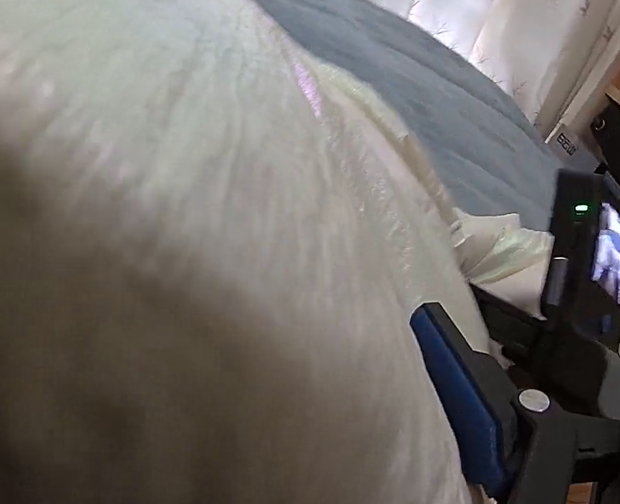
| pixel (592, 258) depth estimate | 18.2 centimeters |
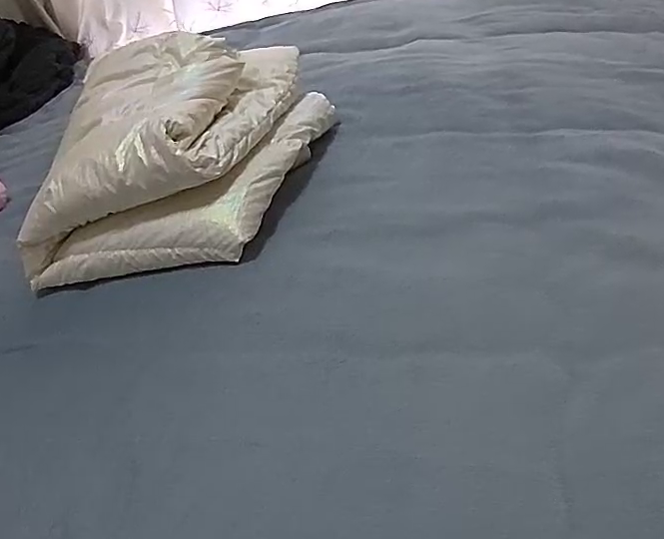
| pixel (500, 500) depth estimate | 31.5 centimeters |
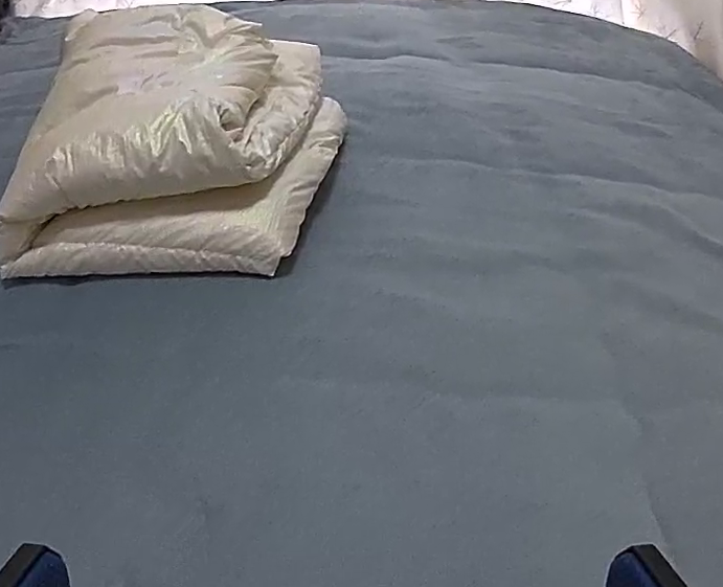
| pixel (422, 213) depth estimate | 63.8 centimeters |
